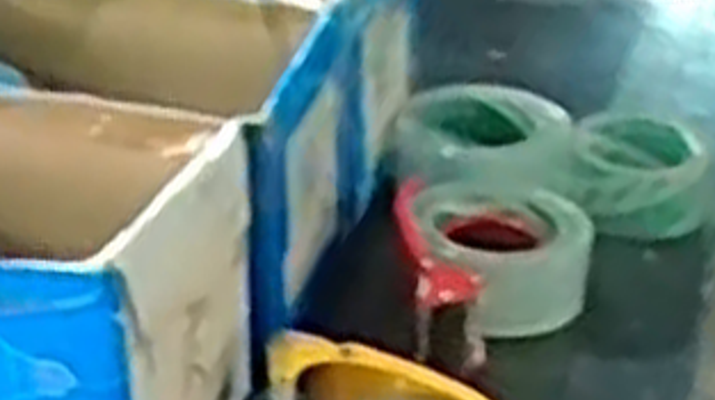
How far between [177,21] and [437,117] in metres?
0.218

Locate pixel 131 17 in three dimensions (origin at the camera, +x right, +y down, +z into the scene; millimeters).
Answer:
(-149, -120, 1206)

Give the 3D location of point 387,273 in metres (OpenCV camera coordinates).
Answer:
(0.021, 0.052, 1.301)

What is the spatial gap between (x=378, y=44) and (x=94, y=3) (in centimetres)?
20.0

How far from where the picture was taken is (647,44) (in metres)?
1.708

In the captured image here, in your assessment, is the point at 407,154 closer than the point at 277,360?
No

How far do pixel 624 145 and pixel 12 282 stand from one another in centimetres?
57.5

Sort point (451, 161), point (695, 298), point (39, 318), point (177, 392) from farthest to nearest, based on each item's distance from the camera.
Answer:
point (451, 161) → point (695, 298) → point (177, 392) → point (39, 318)

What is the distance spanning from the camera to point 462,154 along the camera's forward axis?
4.262 ft

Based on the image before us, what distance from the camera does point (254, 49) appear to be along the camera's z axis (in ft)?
3.908

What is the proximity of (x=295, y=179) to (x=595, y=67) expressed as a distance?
0.571 metres

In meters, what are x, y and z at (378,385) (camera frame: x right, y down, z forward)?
(0.011, 0.097, 0.949)

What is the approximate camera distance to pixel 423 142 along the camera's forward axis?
51.28 inches

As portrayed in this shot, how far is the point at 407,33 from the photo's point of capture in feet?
4.409

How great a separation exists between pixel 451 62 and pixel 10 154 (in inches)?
19.76

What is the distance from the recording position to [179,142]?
0.985 metres

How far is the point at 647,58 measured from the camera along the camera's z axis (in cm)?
166.0

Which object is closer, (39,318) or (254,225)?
(39,318)

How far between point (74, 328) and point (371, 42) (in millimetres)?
491

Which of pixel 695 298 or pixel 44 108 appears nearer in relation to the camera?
pixel 44 108

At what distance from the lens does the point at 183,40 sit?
1204mm

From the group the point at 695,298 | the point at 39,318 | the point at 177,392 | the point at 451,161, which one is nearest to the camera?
the point at 39,318

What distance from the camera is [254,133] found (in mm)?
991
